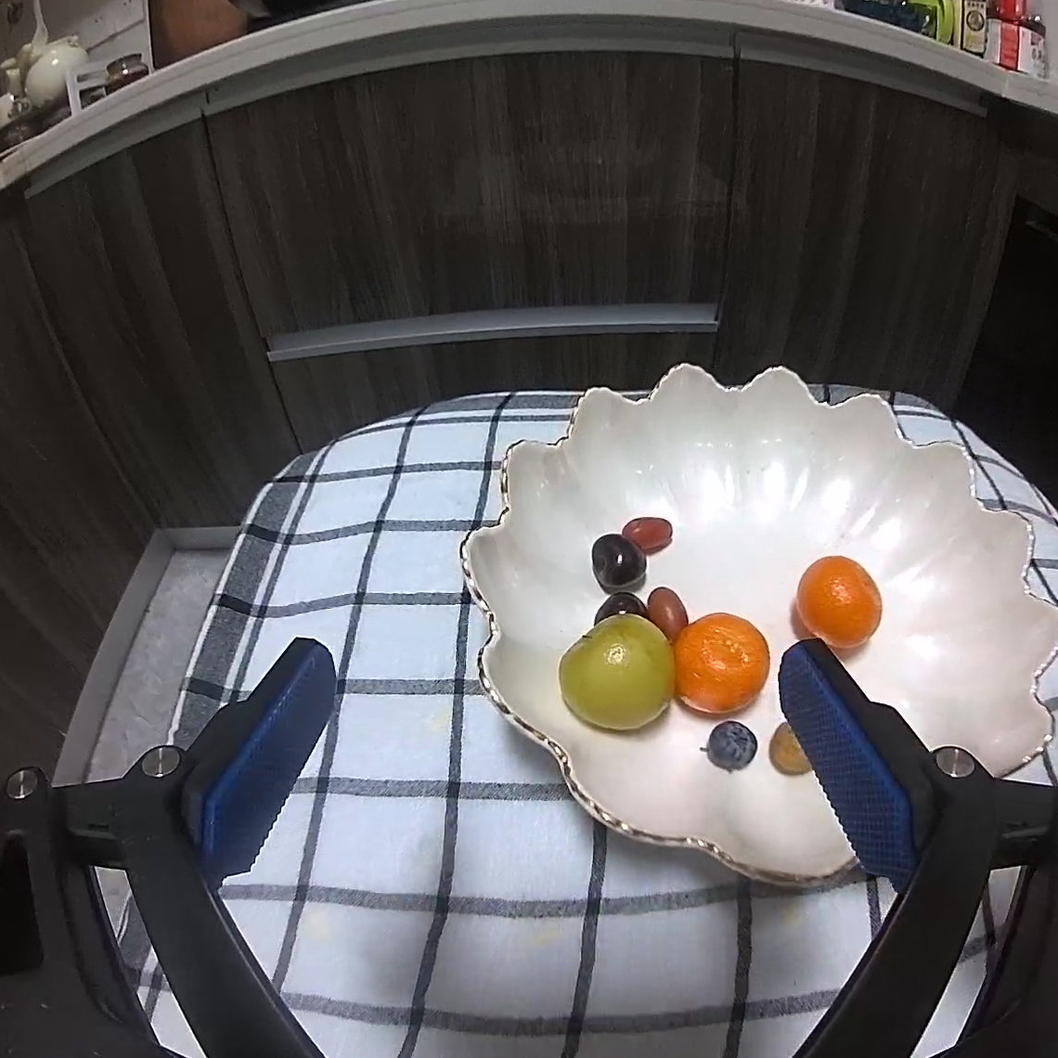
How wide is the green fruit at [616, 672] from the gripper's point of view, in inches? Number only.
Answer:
1.9
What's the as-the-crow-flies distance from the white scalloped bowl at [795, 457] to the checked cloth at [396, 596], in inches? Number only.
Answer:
9.8
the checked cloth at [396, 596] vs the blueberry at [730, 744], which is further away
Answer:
checked cloth
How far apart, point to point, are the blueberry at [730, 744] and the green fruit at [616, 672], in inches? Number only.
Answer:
2.4
